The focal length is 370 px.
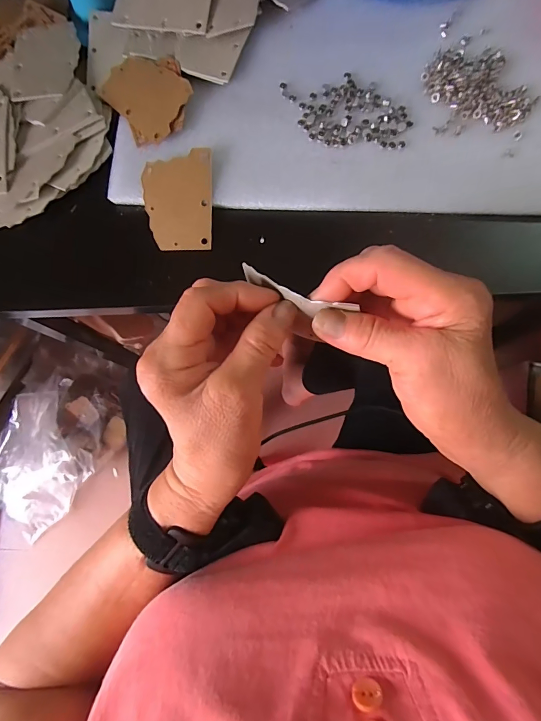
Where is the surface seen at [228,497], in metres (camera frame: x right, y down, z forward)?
(-0.025, 0.082, 0.224)

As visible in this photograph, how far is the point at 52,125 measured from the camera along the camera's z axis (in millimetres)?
306

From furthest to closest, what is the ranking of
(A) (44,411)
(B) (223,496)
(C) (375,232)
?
(A) (44,411), (C) (375,232), (B) (223,496)

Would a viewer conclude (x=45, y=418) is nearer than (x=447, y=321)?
No

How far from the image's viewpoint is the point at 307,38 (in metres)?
0.313

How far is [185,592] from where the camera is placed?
216 millimetres

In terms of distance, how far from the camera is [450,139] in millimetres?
292

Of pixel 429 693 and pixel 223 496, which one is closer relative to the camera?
pixel 429 693

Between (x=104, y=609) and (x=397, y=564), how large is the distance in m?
0.187

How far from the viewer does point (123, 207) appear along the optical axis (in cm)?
30.7

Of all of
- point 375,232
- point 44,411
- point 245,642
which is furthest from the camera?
point 44,411

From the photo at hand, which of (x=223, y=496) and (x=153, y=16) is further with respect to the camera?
(x=153, y=16)

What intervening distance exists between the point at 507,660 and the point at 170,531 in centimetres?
17.5

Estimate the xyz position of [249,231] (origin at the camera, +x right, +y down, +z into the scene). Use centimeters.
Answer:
(-1.6, -10.2, 29.6)

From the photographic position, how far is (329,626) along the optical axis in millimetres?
185

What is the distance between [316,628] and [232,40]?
16.72 inches

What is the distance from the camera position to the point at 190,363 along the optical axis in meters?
0.200

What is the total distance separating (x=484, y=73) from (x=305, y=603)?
39.8cm

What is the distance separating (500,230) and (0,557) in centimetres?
131.2

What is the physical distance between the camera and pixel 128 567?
0.236 meters

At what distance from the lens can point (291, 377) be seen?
3.029 feet

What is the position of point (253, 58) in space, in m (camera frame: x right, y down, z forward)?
(-0.014, -0.252, 0.313)

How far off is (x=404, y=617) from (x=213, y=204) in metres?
0.296
